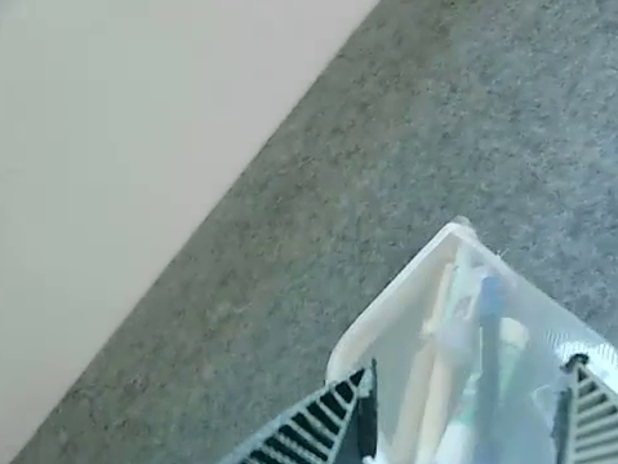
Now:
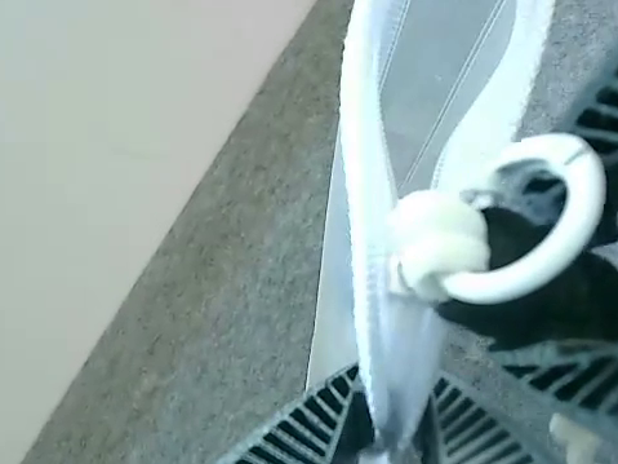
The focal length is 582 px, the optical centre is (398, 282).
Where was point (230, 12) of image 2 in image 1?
out of view
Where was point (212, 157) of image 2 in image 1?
[288, 110]
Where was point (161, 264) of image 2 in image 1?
[235, 204]
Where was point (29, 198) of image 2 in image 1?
[132, 127]
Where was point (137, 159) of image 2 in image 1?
[226, 104]
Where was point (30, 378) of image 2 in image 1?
[108, 288]
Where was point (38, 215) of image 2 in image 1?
[137, 144]
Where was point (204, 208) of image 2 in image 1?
[279, 159]
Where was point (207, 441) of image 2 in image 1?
[279, 367]
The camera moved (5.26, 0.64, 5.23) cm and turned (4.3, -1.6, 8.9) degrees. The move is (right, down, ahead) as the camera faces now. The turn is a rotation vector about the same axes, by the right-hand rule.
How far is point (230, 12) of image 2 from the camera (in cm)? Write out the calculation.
In image 1: out of view, so can't triangulate
Depth by eye ≈ 48.0 cm
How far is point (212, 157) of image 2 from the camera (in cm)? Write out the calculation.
In image 1: (288, 110)
Lens distortion: small
With the camera's turn undone = (288, 110) rotated by (-4.3, 1.6, -8.9) degrees = (285, 174)
Shift in x = 285 - 212 = 73 px
Pixels from centre = 285 - 398 = -113 px
Depth = (focal length * move right - pixels from centre * move ahead) / shift = (582 * 5.26 - (-113) * 5.23) / 73 = (3061.32 - (-590.99)) / 73 = 3652.31 / 73 = 50.0 cm
